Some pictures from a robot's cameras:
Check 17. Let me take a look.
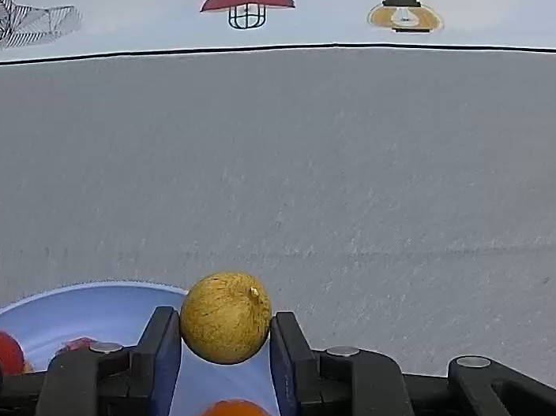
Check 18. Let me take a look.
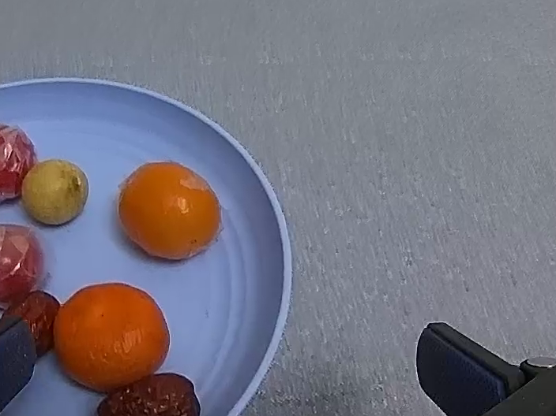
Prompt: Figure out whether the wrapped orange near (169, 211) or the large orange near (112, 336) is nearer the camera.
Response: the large orange

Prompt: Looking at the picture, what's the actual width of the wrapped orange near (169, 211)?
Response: 1.6 inches

